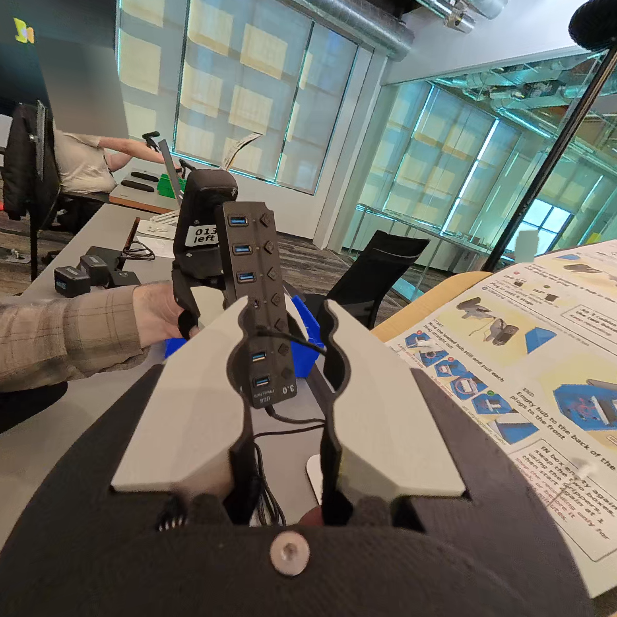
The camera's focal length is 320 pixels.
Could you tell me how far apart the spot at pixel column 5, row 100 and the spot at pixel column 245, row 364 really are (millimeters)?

~4123 mm

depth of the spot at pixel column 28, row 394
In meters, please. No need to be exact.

About 0.38 m from the camera.

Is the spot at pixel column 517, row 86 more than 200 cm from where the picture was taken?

Yes

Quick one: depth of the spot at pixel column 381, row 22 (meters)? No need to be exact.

4.14 m or so.

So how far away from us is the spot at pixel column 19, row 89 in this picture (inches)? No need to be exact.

Around 107 in.

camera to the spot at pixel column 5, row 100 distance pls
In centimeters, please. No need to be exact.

Its depth is about 274 cm.

